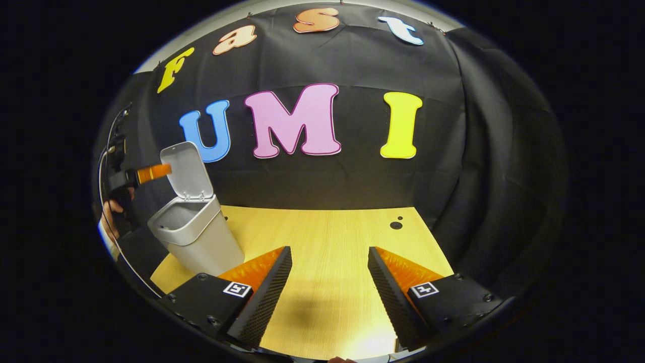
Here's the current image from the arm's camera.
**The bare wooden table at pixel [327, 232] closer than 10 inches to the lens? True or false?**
false

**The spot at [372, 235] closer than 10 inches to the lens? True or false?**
false

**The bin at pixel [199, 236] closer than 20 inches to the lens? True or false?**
true

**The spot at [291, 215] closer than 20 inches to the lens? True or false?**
false

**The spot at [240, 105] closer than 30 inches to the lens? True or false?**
true

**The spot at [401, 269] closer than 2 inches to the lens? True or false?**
false

